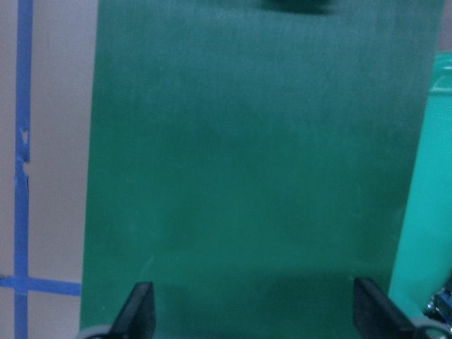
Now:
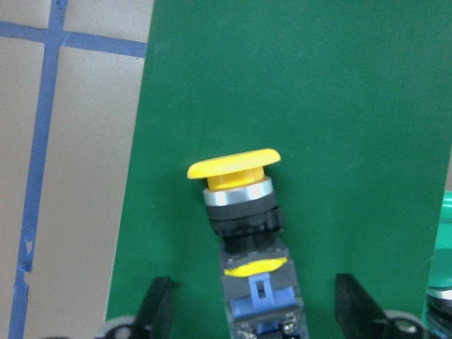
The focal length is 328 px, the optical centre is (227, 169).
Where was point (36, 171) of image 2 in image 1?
[24, 60]
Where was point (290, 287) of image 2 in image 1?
moved
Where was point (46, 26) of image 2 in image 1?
out of view
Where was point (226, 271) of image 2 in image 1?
moved
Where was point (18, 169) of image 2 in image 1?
[6, 59]
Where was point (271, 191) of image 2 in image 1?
moved
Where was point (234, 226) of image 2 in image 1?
moved
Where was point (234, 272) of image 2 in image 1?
moved
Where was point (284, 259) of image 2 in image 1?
moved
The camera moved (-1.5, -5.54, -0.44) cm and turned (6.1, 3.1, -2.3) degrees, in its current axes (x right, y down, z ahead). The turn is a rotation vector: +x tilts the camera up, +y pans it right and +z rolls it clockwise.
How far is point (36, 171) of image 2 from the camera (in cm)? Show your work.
Match in image 1: (24, 60)
Lens distortion: small
With the camera's turn undone = (24, 60) rotated by (-6.1, -3.1, 2.3) degrees = (9, 86)
Parallax in y = 86 - 171 = -85 px
Pixels from centre = 86 - 169 = -83 px
Depth = (focal length * move down - pixels from centre * move ahead) / parallax = (328 * (-5.54) - (-83) * (-0.44)) / (-85) = (-1817.12 - 36.52) / (-85) = -1853.64 / (-85) = 21.8 cm
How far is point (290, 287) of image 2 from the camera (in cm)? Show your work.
Match in image 1: it moved, so can't triangulate
Depth by eye ≈ 13.4 cm
